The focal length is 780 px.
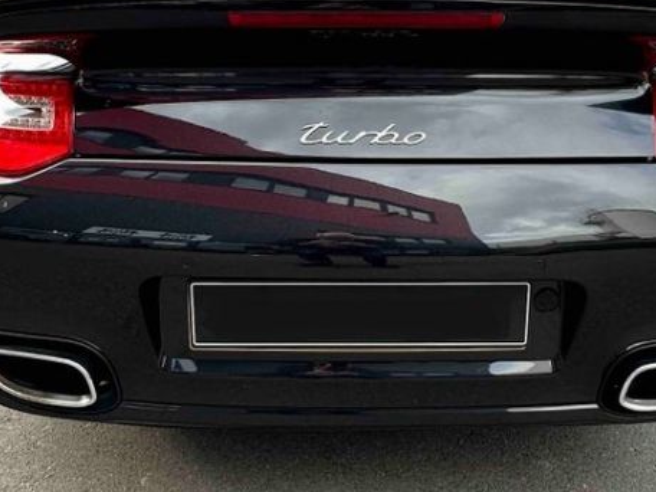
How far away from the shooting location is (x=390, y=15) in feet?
4.66

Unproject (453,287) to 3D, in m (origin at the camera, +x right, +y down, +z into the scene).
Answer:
(0.23, 0.08, 1.45)

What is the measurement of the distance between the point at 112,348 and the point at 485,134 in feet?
2.72

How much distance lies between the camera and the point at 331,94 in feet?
4.82

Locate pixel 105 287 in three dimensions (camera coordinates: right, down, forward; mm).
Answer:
(-418, 76, 1491)

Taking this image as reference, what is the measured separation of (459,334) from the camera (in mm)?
1498

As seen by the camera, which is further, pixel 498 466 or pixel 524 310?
pixel 498 466

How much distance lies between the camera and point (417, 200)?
1.42m

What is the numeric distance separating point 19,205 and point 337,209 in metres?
0.60

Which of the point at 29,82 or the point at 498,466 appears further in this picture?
the point at 498,466

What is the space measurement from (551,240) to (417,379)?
372 mm

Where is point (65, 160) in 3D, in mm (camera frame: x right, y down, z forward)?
(-497, -163, 1487)

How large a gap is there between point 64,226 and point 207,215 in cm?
27

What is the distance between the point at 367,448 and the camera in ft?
6.81

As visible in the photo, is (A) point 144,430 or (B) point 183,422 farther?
(A) point 144,430

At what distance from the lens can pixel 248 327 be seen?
1.51 m

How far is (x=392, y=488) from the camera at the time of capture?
76.1 inches

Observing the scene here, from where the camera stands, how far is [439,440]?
211 cm

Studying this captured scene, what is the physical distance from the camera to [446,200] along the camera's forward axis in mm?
1418

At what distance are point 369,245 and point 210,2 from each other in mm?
531

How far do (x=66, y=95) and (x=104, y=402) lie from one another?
0.62m
